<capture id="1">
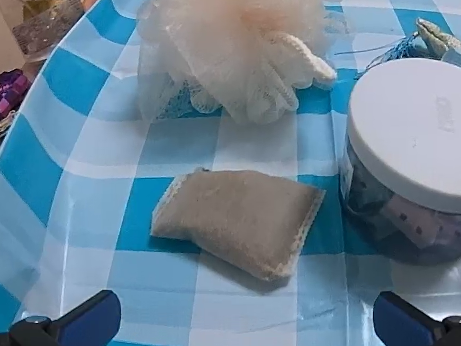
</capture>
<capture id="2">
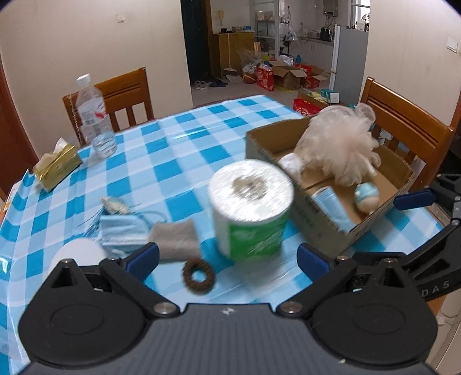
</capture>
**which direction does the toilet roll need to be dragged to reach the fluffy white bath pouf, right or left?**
right

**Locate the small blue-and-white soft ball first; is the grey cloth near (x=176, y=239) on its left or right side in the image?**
left

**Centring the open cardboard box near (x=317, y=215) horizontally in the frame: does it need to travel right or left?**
left

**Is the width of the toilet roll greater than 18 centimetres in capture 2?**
nope

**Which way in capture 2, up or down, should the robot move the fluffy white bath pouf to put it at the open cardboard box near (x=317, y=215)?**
down

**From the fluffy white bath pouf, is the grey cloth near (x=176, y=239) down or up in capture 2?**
down

